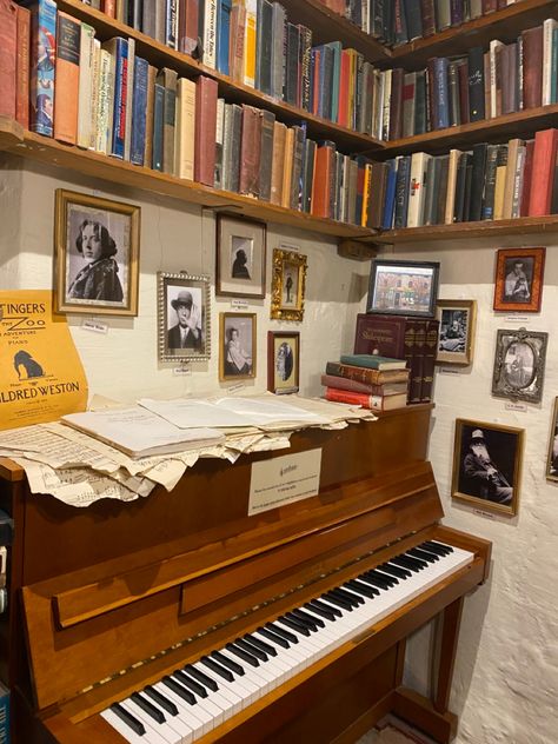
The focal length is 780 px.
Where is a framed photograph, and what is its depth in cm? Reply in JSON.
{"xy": [95, 254], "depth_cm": 161.0}
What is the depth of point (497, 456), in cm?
200.1
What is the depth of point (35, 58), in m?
1.386
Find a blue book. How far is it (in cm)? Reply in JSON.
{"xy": [139, 111], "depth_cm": 153.5}
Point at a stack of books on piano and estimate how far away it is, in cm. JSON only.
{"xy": [367, 382], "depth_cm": 190.0}
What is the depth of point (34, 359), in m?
1.514
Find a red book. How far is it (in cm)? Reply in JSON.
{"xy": [205, 131], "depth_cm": 162.8}
